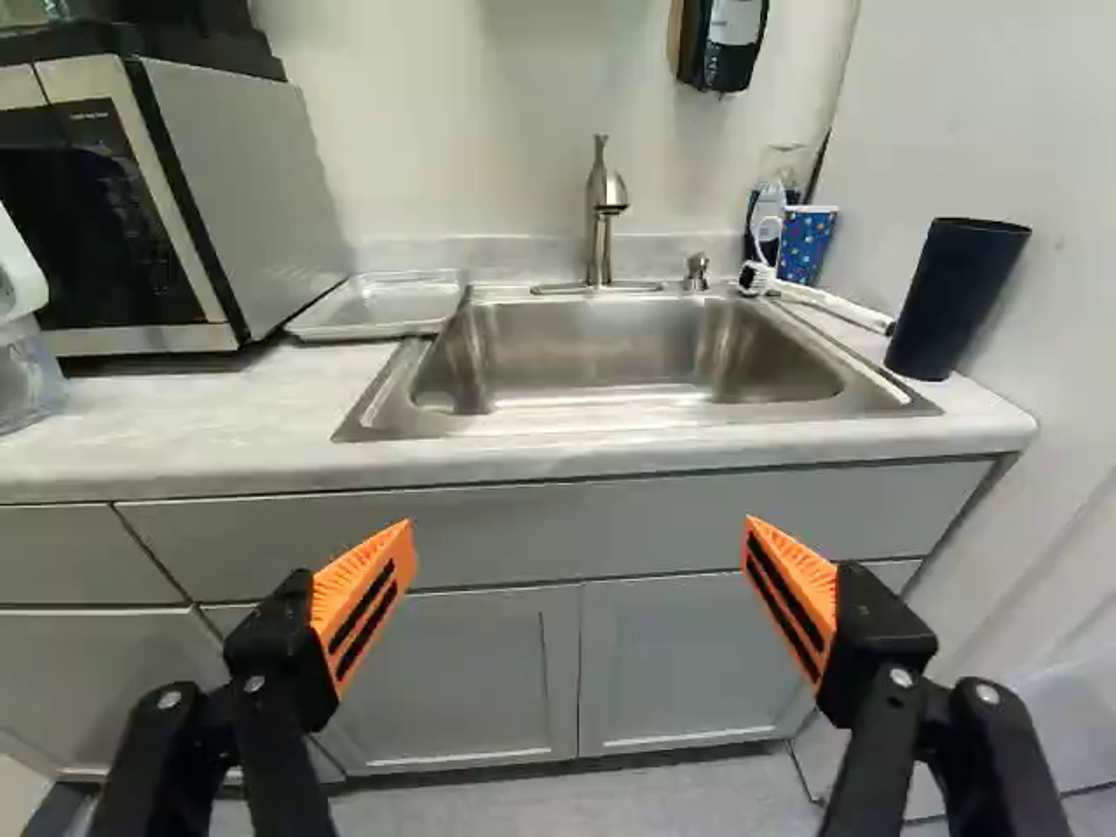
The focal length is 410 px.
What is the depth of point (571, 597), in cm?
52.5
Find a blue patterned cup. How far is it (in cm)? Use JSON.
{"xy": [808, 243], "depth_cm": 70.8}
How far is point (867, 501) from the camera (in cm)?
47.3
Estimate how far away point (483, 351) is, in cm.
77.9
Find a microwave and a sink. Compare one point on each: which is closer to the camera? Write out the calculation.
Microwave: pixel (279, 192), depth ≈ 58.4 cm
Sink: pixel (611, 367), depth ≈ 82.4 cm
Compare the depths: 58.4 < 82.4
Answer: microwave
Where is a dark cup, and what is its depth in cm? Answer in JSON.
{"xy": [956, 302], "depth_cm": 43.7}
